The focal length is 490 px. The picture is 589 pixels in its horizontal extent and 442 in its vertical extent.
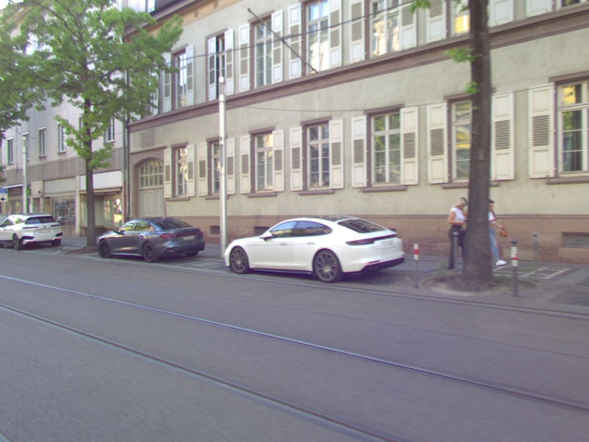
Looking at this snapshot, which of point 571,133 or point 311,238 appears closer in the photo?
point 311,238

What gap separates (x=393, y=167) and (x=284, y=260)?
6173mm

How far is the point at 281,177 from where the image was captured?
61.5ft

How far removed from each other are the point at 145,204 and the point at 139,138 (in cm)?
344

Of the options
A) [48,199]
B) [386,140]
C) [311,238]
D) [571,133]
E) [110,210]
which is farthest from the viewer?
[48,199]

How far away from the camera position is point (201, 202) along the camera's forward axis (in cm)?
2235

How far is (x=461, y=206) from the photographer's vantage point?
11.5 meters

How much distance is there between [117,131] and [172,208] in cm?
679

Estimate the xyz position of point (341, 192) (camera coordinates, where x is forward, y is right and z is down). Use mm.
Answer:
(16832, 1642, -969)

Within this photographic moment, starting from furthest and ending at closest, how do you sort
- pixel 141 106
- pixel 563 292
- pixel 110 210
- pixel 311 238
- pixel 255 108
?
pixel 110 210
pixel 141 106
pixel 255 108
pixel 311 238
pixel 563 292

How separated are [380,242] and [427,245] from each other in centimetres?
481

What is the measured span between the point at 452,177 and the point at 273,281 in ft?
21.2

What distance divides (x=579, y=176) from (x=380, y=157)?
6.39 meters

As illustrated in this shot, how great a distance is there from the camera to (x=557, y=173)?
1221cm

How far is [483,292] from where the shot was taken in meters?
8.93

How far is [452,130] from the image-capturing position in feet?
46.7

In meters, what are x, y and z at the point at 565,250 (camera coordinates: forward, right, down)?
(12.04, 6.76, 0.73)

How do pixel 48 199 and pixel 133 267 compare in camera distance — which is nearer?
pixel 133 267

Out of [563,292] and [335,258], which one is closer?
[563,292]

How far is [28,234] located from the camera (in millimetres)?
23156

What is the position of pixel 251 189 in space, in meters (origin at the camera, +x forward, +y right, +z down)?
(20.04, -1.76, -1.26)

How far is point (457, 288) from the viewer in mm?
9282

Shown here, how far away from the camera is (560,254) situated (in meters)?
12.1
